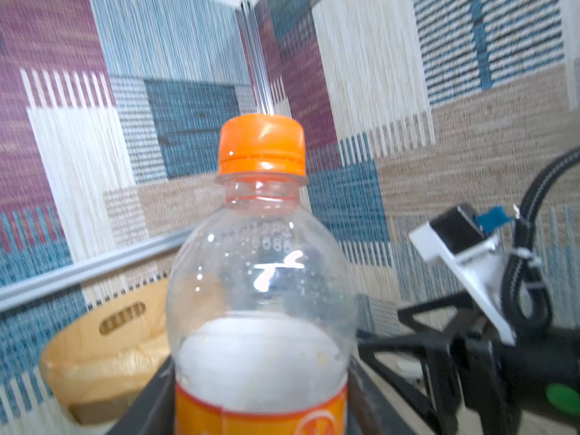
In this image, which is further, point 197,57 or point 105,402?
point 197,57

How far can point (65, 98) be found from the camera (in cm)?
39.3

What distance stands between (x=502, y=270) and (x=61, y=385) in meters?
0.445

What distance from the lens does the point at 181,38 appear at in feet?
1.833

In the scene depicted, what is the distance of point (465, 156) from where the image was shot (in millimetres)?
477

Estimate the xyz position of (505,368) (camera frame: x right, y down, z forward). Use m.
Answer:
(0.146, 0.097, 0.192)

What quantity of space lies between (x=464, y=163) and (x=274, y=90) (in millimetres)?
512

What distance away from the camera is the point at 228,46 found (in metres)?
0.663

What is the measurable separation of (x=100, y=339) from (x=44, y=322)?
0.096m

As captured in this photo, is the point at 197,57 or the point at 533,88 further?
the point at 197,57

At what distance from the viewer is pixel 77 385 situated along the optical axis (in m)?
0.248

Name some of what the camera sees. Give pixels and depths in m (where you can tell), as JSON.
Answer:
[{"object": "clear plastic bottle", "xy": [260, 282]}, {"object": "bin", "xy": [105, 358], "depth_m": 0.255}]

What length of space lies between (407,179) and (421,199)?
0.049 m

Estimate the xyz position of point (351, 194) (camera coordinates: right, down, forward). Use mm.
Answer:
(151, -56, 648)

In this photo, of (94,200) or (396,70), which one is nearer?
(94,200)

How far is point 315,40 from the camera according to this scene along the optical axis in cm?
59.6

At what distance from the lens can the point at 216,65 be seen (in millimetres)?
631

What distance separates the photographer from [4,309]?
34.4cm
